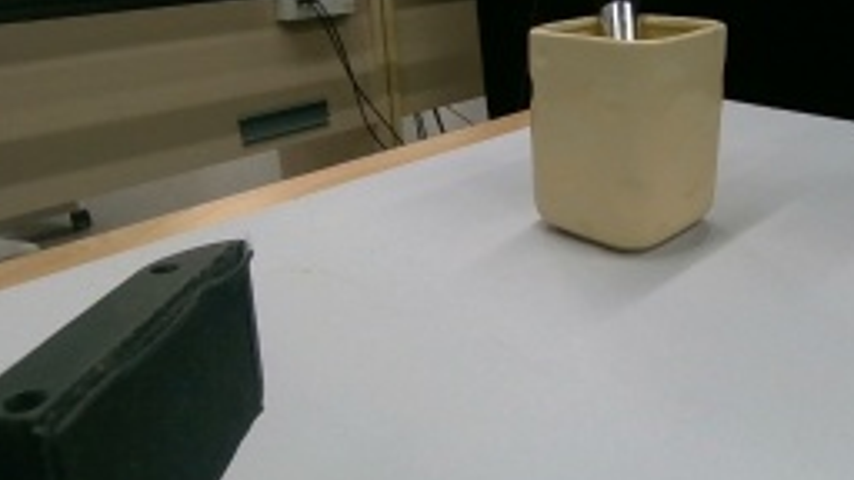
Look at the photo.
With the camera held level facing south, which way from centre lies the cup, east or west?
west
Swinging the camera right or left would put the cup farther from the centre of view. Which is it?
left
